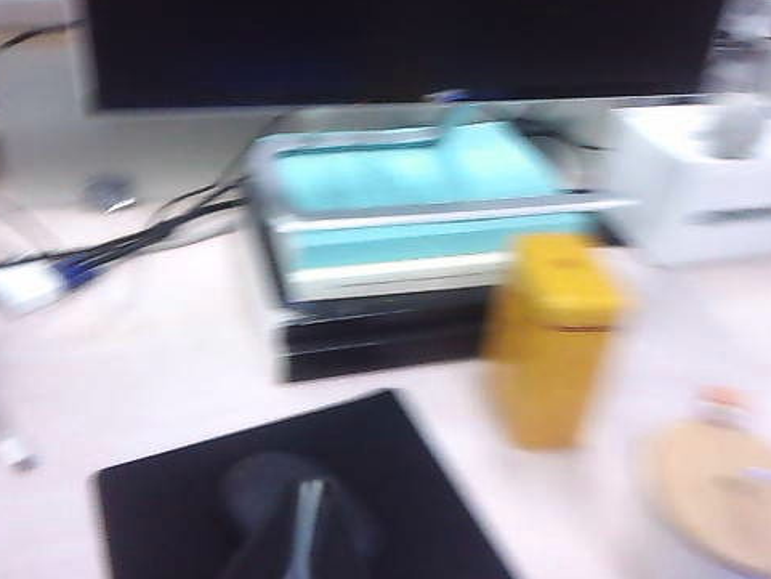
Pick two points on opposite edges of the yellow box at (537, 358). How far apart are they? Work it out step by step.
Actual span ≈ 14.7 cm
Endpoints: (511, 433), (580, 236)
Apparent span = √((580 − 511)² + (433 − 236)²) = 209 px
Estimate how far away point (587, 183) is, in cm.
84.9
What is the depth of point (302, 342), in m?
0.548
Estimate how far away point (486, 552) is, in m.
0.448
